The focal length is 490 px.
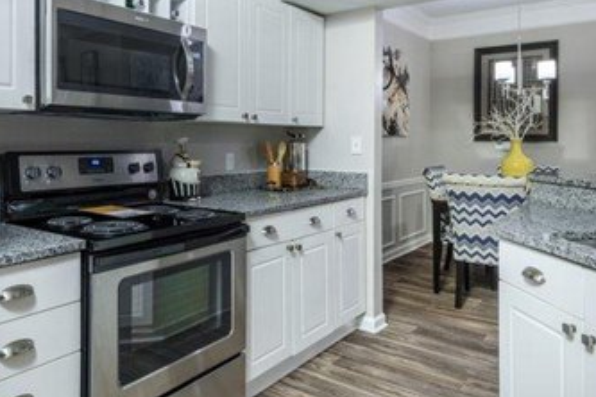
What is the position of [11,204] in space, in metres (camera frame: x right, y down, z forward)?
(-1.12, 0.03, 1.87)

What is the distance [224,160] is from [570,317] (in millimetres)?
2068

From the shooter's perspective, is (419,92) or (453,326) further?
(419,92)

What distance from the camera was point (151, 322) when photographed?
1.73m

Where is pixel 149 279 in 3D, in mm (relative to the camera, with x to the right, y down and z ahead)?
(-526, 288, 1709)

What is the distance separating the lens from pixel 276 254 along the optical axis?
7.89ft

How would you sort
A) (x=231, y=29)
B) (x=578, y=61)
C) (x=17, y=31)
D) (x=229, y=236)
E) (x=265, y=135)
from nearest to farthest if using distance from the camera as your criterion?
(x=17, y=31), (x=229, y=236), (x=231, y=29), (x=265, y=135), (x=578, y=61)

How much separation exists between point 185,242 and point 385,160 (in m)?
3.75

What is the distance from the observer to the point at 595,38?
562 centimetres

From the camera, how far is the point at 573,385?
1.49 metres

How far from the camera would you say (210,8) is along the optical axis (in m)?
2.46

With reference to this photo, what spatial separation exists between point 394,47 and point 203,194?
11.7ft

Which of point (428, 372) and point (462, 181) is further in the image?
point (462, 181)

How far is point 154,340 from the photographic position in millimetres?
1743

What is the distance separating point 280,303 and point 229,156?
3.45 feet

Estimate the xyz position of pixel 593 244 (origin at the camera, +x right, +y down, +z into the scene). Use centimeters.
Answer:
(104, 16, 180)

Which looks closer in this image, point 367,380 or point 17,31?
point 17,31

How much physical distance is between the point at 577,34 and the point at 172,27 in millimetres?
5203

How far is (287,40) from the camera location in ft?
9.79

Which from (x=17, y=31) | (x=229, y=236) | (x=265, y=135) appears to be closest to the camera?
(x=17, y=31)

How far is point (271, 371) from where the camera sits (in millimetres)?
2505

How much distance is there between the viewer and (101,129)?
2.29m

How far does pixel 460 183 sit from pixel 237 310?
2.23 m
